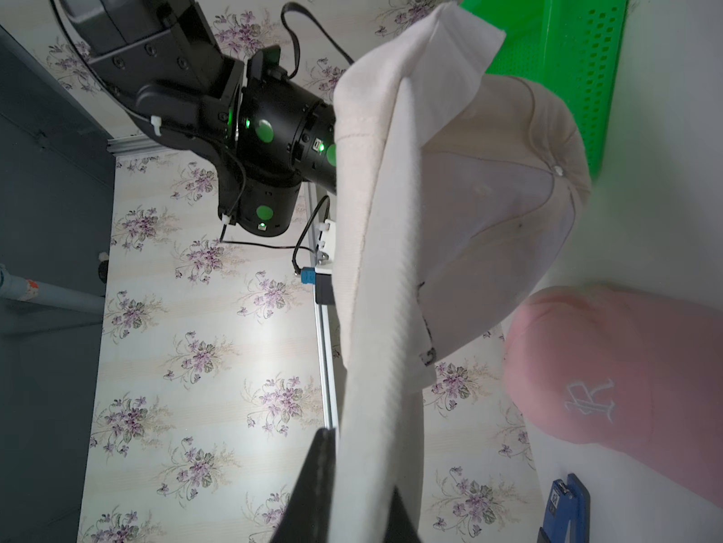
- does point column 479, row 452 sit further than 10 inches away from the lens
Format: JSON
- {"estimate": true}
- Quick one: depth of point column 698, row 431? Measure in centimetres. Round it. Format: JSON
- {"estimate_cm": 25}
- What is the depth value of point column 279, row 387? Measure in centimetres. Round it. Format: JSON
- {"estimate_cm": 69}
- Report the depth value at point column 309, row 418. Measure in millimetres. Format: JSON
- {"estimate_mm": 669}
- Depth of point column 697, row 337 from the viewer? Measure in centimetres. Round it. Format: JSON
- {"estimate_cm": 26}
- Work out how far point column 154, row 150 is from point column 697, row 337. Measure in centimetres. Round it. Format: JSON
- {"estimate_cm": 111}
